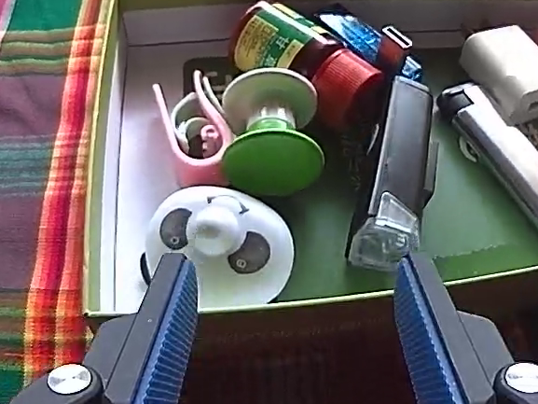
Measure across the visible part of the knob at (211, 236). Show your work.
True size ≈ 4.5 cm
Opposite edges: (165, 198), (280, 293)
Size in pixels = sqrt((280 - 165)^2 + (293 - 198)^2) = 149 px
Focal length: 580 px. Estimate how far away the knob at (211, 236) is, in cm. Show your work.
Depth = focal length * true size / size in pixels = 580 * 4.5 / 149 = 17.5 cm
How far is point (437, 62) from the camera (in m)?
0.253
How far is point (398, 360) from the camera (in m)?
0.163
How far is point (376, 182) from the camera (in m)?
0.172
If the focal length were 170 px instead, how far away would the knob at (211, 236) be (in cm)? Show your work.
Depth = focal length * true size / size in pixels = 170 * 4.5 / 149 = 5.1 cm
